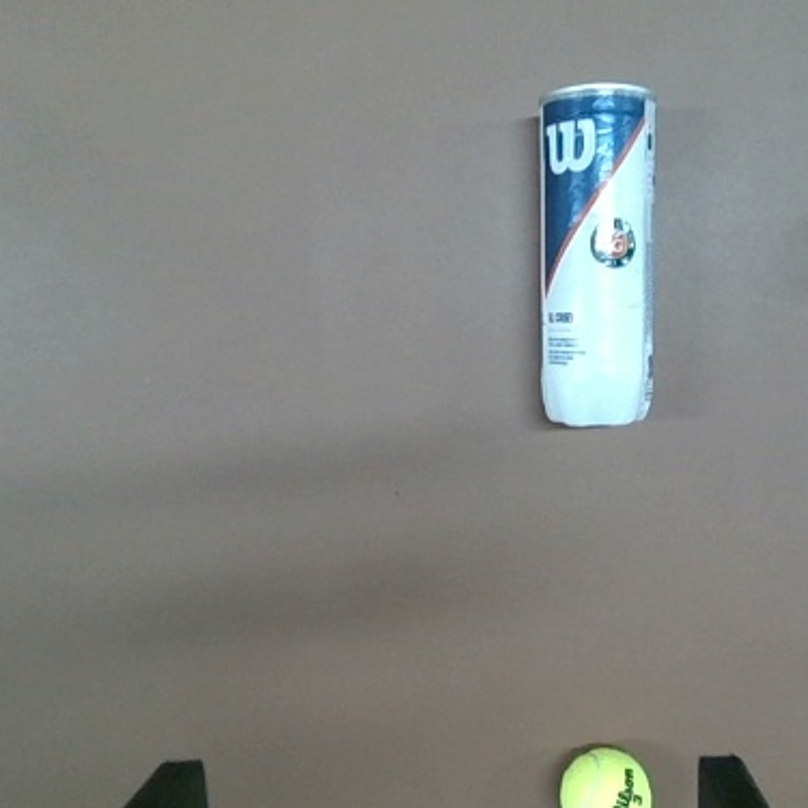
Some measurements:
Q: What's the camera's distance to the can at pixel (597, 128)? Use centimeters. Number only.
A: 50.6
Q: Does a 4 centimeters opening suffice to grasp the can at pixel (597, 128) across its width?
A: No.
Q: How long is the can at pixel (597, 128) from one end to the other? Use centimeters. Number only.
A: 20.8
